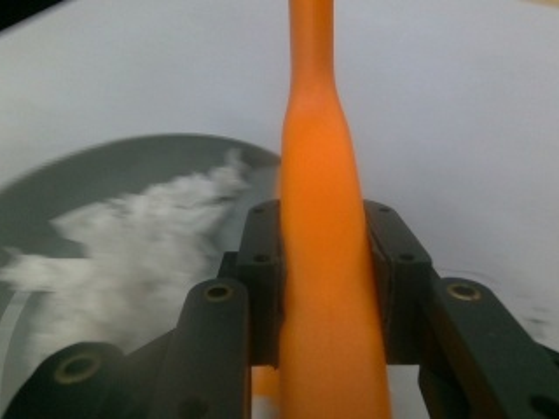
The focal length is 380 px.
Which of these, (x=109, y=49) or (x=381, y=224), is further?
(x=109, y=49)

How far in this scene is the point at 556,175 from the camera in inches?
6.90

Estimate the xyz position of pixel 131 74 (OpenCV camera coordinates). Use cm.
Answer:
(-11.0, -10.1, 28.3)

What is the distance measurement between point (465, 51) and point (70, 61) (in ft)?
0.979

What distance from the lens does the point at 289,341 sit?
7.8 centimetres

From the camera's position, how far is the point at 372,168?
19.4 cm

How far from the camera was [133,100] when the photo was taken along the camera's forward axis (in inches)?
10.31

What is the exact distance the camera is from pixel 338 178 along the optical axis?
0.356ft

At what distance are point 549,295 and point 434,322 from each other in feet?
0.349

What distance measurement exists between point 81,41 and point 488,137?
330 mm

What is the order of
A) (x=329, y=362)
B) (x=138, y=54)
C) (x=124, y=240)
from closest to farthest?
(x=329, y=362), (x=124, y=240), (x=138, y=54)

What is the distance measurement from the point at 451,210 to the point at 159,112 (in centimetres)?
18.6

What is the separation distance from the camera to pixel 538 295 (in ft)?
0.470

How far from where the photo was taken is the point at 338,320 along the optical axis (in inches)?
3.07

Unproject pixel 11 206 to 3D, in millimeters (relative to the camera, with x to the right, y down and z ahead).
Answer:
(-127, -1, 181)

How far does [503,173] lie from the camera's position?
18.0cm

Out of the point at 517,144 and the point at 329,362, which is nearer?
the point at 329,362

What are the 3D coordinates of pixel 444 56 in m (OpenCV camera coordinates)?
(0.107, -0.099, 0.242)

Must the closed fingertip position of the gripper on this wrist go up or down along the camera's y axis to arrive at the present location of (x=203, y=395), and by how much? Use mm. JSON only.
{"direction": "down", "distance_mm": 17}

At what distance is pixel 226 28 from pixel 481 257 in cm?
25.5

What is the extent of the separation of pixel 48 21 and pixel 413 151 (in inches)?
14.44

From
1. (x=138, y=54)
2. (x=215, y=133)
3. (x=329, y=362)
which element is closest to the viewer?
(x=329, y=362)

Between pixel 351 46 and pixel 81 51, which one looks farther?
pixel 81 51

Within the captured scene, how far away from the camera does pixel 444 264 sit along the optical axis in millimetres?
157

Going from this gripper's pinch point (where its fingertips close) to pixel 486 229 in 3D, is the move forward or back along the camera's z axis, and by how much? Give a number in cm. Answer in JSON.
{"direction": "forward", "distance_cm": 5.2}

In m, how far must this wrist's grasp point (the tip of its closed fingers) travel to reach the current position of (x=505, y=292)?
0.089

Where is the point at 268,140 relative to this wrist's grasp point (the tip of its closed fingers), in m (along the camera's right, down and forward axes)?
(-0.017, -0.046, 0.106)
